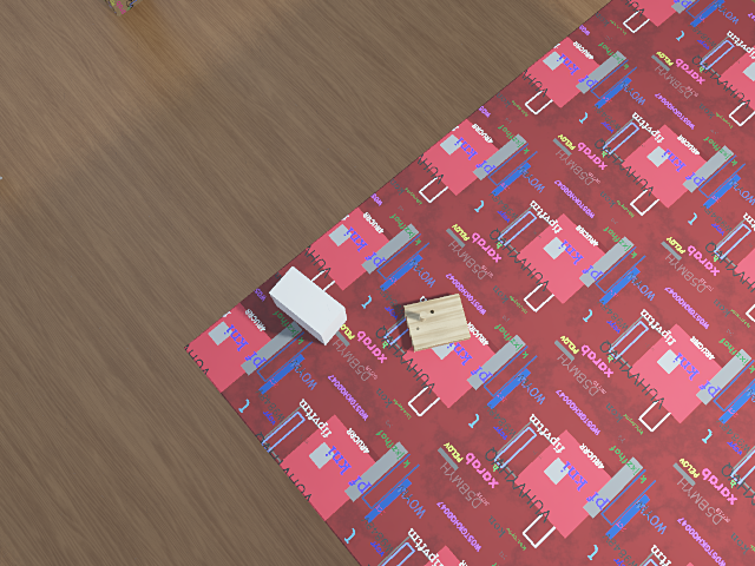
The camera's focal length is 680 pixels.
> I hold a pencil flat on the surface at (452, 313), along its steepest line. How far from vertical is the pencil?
90 degrees
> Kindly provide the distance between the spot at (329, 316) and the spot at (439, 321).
6.1 inches
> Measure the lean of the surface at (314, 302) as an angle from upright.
90 degrees
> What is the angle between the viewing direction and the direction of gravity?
16 degrees
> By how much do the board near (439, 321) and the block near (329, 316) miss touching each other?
3.1 inches
